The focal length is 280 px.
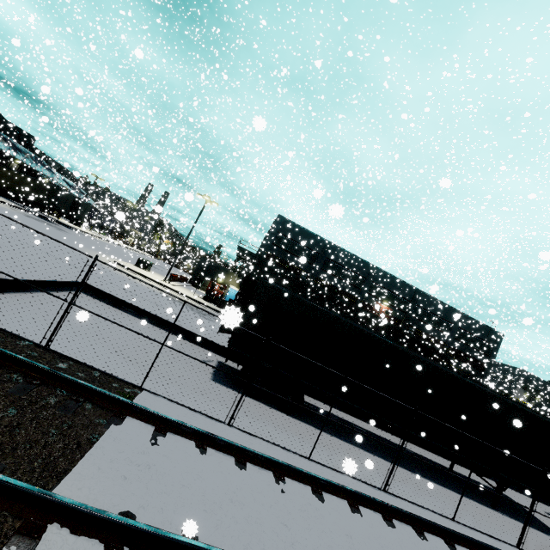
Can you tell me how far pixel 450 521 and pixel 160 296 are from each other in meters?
19.2

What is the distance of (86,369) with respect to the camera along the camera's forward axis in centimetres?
554

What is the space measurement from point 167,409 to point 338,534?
3.54 meters

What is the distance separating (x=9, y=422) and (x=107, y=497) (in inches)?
63.8

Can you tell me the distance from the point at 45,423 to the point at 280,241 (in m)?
37.0

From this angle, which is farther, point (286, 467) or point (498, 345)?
point (498, 345)

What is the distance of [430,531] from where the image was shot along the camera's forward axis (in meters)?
5.52

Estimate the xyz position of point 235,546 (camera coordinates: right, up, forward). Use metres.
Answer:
(-0.45, -3.16, 3.20)

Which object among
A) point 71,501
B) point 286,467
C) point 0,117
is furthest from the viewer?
point 0,117

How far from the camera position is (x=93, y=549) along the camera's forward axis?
2.49m

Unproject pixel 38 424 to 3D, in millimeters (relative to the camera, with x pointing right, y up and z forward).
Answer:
(-3099, -1952, 3600)

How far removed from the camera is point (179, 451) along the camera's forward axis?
432 cm

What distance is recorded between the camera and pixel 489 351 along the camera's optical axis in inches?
1735

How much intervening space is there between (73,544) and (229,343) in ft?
25.1

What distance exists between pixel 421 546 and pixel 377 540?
3.74ft

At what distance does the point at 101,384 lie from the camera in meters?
5.16

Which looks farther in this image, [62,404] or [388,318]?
[388,318]

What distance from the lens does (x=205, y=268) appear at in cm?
4584

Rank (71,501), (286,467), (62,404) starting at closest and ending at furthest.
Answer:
(71,501) < (62,404) < (286,467)

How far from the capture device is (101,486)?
3.14 meters

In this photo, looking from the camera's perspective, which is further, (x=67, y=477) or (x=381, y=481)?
(x=381, y=481)

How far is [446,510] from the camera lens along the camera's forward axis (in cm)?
745

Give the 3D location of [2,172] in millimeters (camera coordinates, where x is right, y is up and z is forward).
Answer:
(-34075, 12825, 34344)
